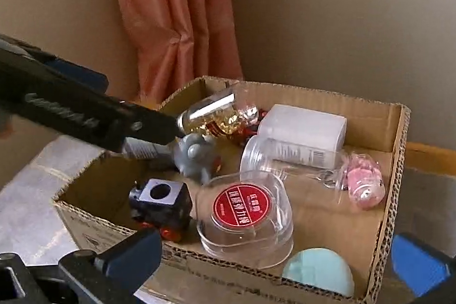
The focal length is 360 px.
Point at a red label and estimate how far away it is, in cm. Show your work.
Pixel: (244, 220)
Edges: (212, 205), (272, 205)
Size in pixels = 272 − 212 = 60 px
Real size ≈ 4.7 cm
Distance from the camera = focal length × real size / size in pixels = 360 × 4.7 / 60 = 28.2 cm
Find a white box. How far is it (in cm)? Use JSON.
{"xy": [305, 127], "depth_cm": 37.2}
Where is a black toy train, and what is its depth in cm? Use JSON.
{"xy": [160, 201], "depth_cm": 26.9}
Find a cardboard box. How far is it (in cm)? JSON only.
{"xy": [389, 204], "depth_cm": 24.4}
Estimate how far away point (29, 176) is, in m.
0.381
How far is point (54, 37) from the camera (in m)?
0.587
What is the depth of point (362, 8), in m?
0.821
